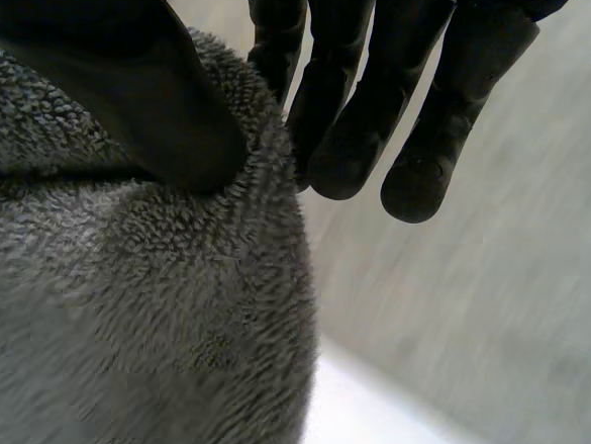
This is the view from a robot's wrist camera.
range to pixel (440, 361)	588 mm
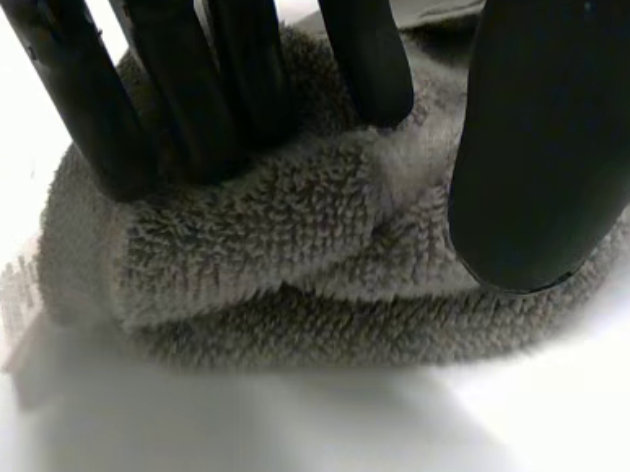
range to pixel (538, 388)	167 mm
